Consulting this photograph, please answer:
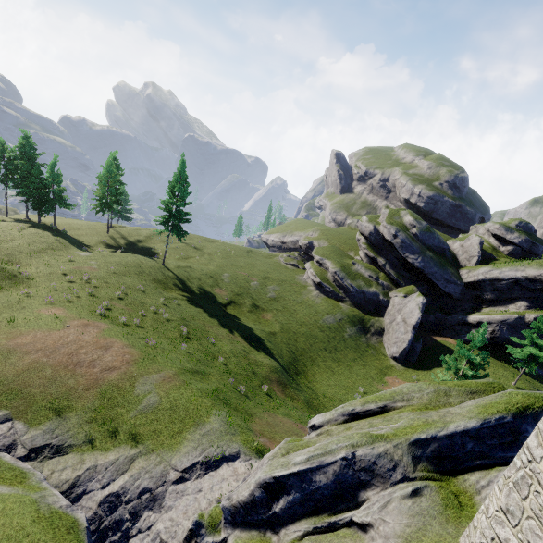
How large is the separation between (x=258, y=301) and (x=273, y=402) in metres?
20.3

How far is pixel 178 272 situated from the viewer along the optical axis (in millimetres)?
41795

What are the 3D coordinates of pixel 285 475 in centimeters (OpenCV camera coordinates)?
(45, 676, 995)

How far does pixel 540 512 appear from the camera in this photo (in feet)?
17.5

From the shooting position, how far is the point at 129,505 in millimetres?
12900

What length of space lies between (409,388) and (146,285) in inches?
1223

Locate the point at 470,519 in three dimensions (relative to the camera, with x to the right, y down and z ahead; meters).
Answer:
(4.83, 6.03, 7.39)

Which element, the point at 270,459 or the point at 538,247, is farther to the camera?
the point at 538,247

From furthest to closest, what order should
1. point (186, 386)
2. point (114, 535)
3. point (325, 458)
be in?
point (186, 386) → point (114, 535) → point (325, 458)

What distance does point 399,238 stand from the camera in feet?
146

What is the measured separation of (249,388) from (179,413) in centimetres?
773

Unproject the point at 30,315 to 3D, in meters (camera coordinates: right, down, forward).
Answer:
(-18.13, 3.33, 22.14)

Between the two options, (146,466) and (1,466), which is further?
(146,466)

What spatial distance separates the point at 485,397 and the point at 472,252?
41.8m

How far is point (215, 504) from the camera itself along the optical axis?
38.0 feet

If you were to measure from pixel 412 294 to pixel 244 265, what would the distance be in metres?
26.9

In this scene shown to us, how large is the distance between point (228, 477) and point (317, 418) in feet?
18.5

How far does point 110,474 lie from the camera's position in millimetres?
13783

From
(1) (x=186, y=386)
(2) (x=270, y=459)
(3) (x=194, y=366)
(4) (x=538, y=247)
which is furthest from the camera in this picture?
(4) (x=538, y=247)

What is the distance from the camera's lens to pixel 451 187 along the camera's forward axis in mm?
64789

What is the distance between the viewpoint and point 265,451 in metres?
15.5

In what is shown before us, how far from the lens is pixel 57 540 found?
9.07 m
